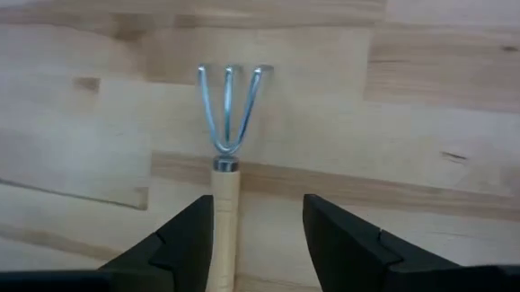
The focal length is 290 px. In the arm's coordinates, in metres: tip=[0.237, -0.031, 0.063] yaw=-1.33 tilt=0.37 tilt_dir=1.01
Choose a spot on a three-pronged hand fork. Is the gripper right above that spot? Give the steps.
Three-pronged hand fork: at (224, 172)
Going straight down, the gripper lands at: (285, 177)
Error right in the picture ≈ -0.033 m
Error up in the picture ≈ 0.005 m
Picture right, in the arm's axes = (cos(yaw), sin(yaw)) = (cos(-1.33), sin(-1.33)) = (0.238, -0.971)
Picture up, in the arm's axes = (-sin(yaw), cos(yaw)) = (0.971, 0.238)
Move = error right · picture right + error up · picture up = -0.033 · (0.238, -0.971) + 0.005 · (0.971, 0.238) = (-0.003, 0.033) m
New position = tip + move = (0.237, -0.031) + (-0.003, 0.033) = (0.234, 0.002) m
Distance to move = √((-0.003)² + 0.033²) = 0.033 m
Lined up (within 0.02 m)? 0.033 ≥ 0.02, so no
